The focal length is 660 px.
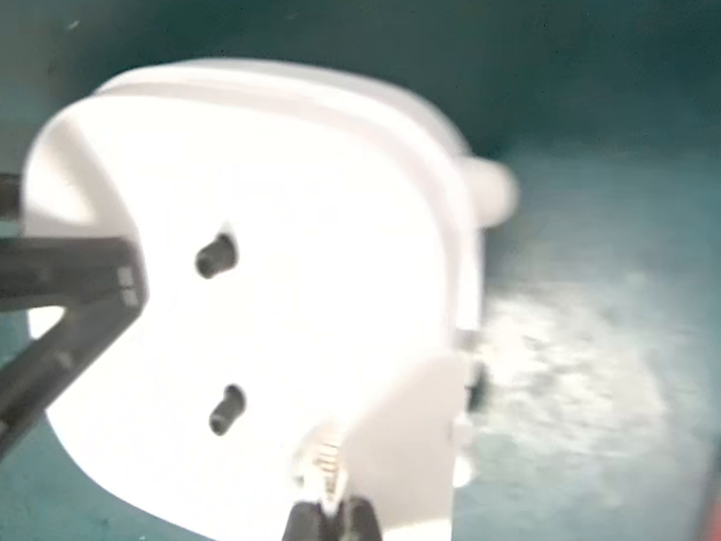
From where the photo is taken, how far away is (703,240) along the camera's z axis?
0.13 meters

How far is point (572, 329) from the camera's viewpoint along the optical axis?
0.15 meters

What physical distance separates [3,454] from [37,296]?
0.03m

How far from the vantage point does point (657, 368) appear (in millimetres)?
147

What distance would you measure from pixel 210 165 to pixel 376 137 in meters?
0.03

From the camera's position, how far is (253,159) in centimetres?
11.1

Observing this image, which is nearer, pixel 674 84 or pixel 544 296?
pixel 674 84

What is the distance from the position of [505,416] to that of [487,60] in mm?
77

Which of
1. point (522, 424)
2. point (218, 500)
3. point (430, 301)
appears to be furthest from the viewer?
point (522, 424)

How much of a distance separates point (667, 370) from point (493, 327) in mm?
35

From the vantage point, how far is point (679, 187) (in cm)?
13.1

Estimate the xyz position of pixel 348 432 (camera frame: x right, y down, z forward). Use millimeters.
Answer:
(-3, 26, 122)

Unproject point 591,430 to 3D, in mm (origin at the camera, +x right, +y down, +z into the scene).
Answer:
(50, 32, 156)

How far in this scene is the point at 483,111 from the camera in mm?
135

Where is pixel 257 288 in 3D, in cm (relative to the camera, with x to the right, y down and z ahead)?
(-1.9, 0.2, 12.1)

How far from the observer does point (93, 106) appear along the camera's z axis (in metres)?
0.11

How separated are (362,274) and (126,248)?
44mm

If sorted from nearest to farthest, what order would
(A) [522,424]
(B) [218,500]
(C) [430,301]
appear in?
(C) [430,301], (B) [218,500], (A) [522,424]

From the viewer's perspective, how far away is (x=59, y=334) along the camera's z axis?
0.12 m

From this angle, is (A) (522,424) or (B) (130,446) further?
(A) (522,424)

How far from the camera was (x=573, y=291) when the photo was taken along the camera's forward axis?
145 millimetres

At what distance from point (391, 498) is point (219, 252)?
0.172ft
